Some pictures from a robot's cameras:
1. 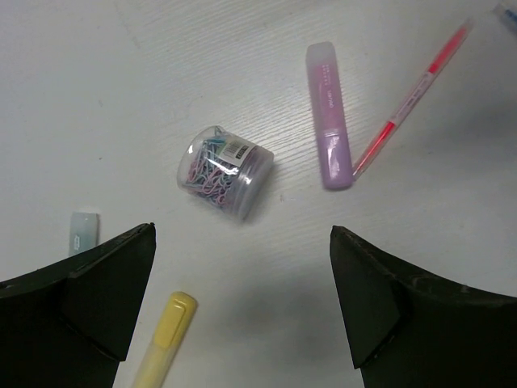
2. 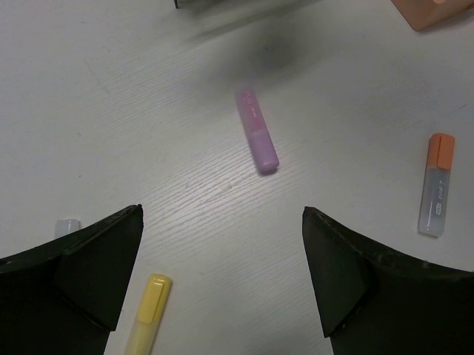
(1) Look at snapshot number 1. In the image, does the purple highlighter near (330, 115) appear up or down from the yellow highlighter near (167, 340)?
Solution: Up
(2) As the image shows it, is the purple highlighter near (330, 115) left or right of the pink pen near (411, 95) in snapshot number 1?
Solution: Left
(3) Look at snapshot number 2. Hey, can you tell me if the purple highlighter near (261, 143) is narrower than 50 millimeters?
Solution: Yep
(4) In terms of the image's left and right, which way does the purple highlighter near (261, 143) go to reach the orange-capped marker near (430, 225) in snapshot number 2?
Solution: Right
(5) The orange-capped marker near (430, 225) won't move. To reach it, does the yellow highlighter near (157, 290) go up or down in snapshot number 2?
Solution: Up
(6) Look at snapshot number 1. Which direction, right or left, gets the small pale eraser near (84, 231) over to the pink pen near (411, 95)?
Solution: Right
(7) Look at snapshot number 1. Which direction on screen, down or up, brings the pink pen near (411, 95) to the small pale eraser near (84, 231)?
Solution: Down
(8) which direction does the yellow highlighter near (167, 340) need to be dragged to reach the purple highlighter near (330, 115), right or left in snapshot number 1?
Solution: Right
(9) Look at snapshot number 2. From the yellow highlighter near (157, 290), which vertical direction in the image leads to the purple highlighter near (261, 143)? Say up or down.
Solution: Up
